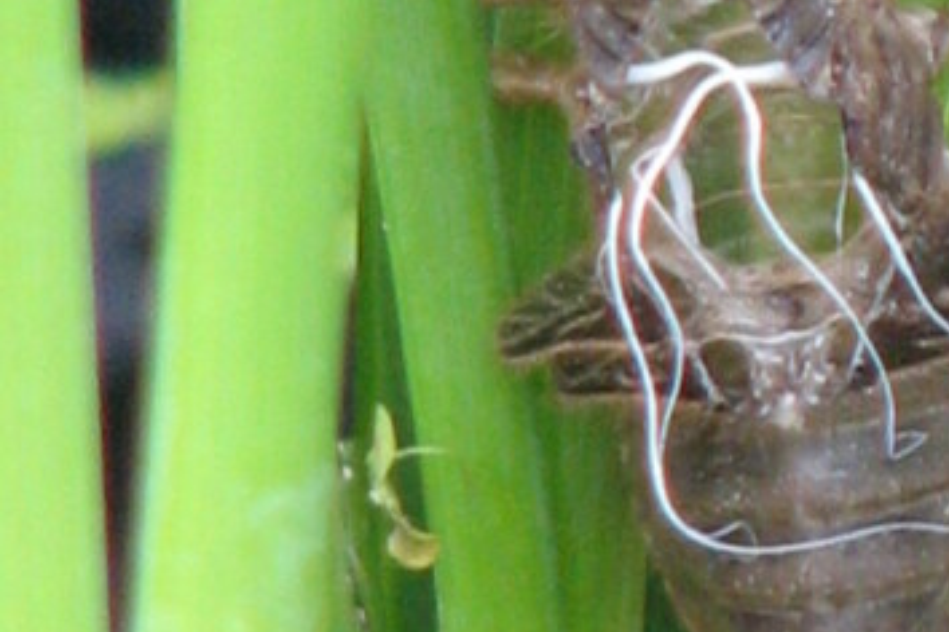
what's the real distance the white tracheal thread at (687, 228) to the molted nymph skin at (789, 223)
Answer: 3 mm
